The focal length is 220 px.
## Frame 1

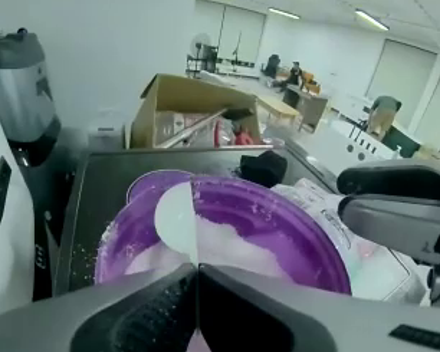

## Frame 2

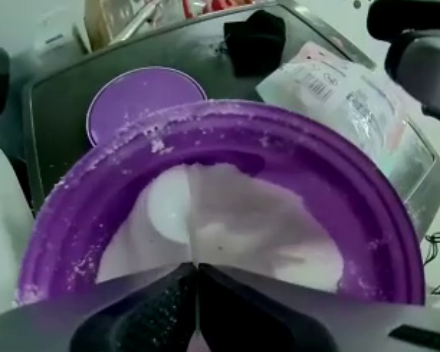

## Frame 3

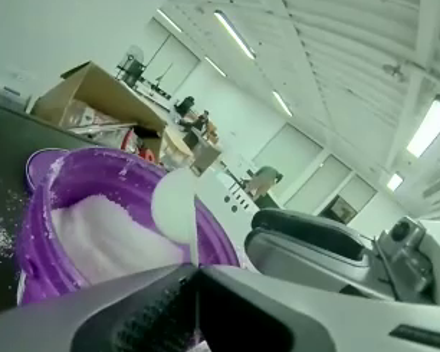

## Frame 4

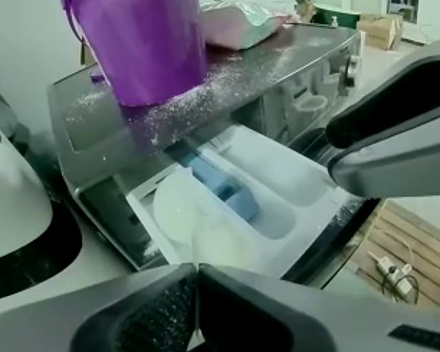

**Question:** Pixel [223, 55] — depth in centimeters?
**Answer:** 33.6

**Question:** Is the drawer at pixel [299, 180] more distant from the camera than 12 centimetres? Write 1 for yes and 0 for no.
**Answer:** 1

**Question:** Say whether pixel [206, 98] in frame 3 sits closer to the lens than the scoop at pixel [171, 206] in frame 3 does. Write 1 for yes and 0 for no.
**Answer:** 0

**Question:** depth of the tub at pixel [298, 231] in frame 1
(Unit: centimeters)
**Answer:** 19.0

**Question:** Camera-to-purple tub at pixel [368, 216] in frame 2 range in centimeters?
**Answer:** 10.4

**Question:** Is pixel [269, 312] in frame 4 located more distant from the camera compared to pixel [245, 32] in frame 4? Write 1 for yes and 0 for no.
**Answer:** 0

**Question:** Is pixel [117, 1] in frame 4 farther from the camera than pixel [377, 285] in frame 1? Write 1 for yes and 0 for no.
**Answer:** 0

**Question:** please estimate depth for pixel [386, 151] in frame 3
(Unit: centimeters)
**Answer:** 331.9

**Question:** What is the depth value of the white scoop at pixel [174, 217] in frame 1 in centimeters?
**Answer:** 13.4

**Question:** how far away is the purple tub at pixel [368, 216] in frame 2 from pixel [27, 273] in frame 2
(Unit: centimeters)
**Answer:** 15.6

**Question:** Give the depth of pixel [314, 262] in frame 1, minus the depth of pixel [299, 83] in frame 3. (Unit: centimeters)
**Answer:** -360.7

